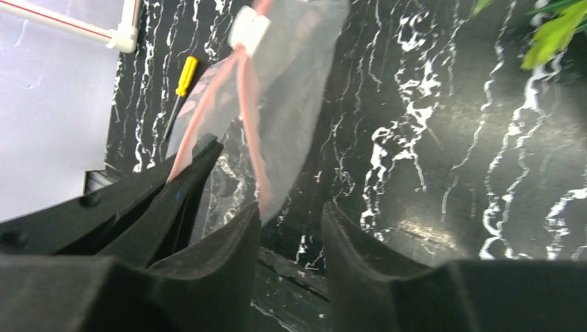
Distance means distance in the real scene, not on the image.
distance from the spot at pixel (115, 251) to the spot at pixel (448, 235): 327mm.
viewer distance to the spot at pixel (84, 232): 124mm.
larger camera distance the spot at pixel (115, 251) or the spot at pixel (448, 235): The spot at pixel (448, 235).
